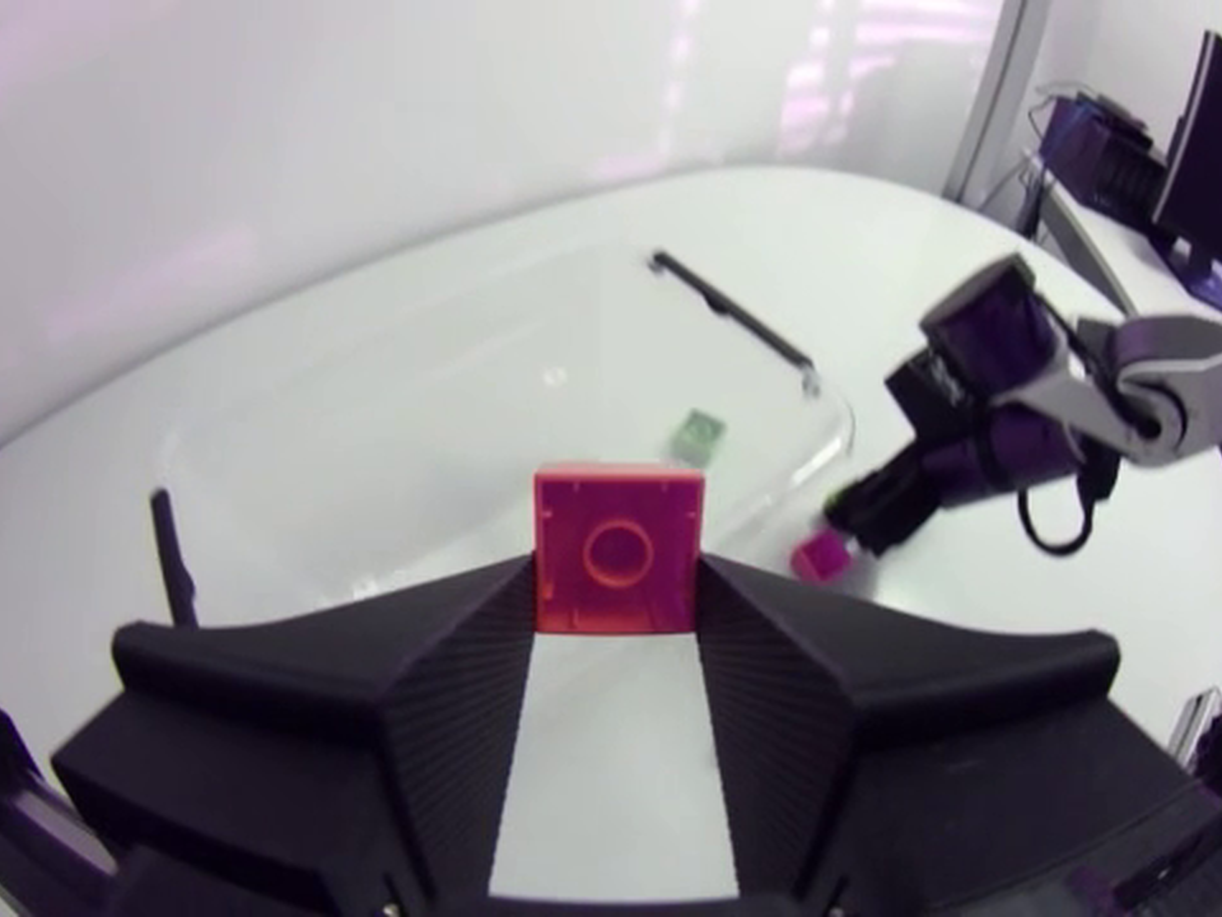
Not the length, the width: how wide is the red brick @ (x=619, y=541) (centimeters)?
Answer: 3.0cm.
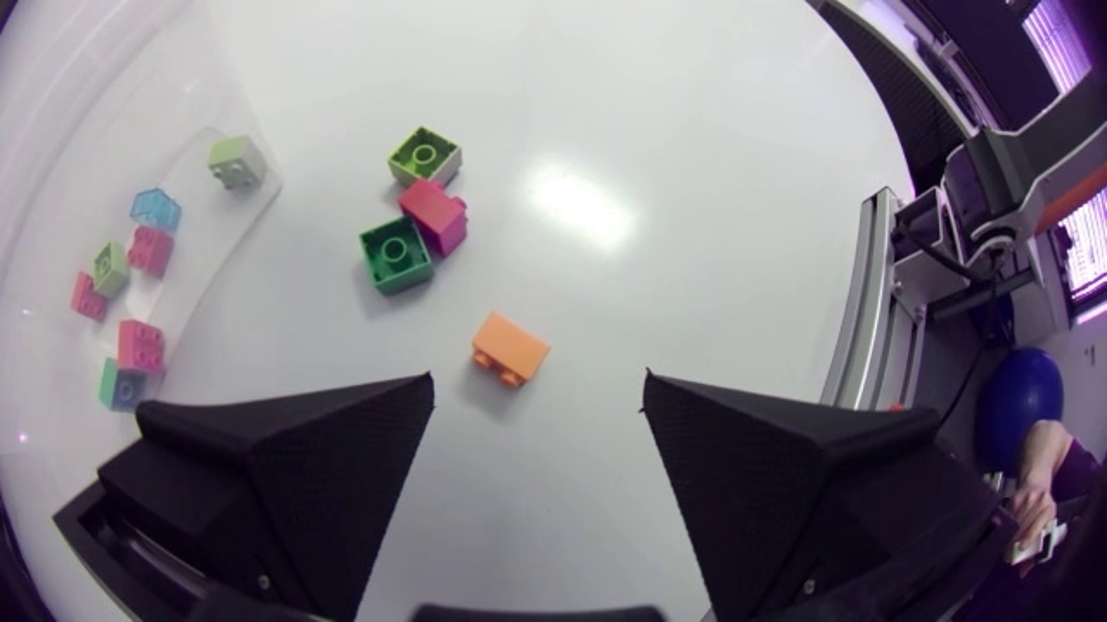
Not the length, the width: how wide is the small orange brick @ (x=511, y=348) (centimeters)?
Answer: 3.1cm.
